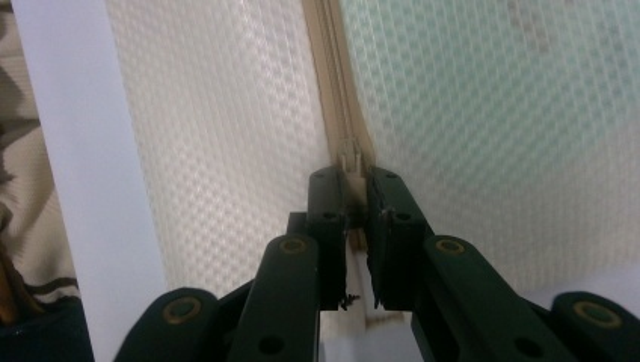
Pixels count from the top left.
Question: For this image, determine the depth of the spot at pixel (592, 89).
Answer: about 0.111 meters

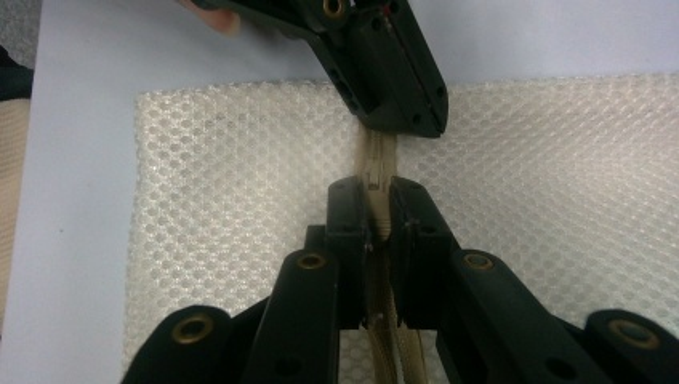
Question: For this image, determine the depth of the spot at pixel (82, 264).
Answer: about 0.112 meters

